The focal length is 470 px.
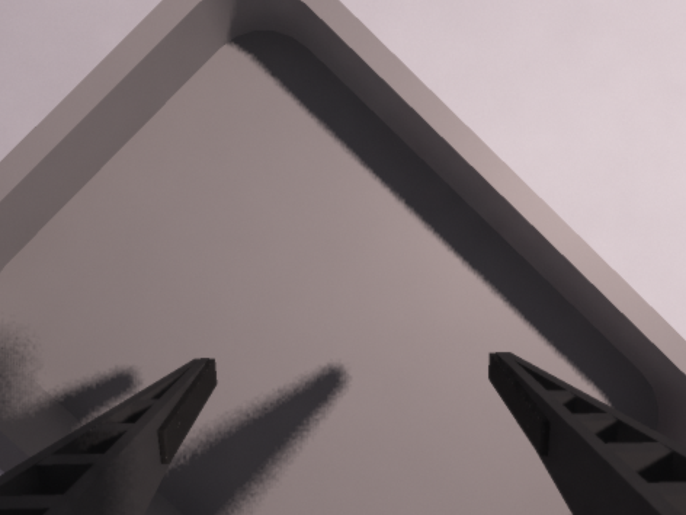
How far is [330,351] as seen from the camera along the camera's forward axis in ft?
0.538

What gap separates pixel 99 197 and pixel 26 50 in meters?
0.057

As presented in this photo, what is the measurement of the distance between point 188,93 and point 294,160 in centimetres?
4.3

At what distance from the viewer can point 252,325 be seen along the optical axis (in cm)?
16.3

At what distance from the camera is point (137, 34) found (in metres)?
0.135

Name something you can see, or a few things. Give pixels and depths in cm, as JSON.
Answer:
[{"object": "tray", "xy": [310, 309], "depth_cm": 16.4}]

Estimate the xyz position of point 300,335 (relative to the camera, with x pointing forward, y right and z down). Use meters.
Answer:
(0.164, -0.015, 0.027)

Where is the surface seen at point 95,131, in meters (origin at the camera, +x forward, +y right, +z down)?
(0.143, -0.075, -0.038)

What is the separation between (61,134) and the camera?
13.3cm

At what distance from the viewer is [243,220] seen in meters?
0.163

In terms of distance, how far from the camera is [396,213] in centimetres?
16.6

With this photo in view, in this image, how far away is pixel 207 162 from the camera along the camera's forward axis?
16.3 cm

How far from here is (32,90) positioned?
16.4 cm
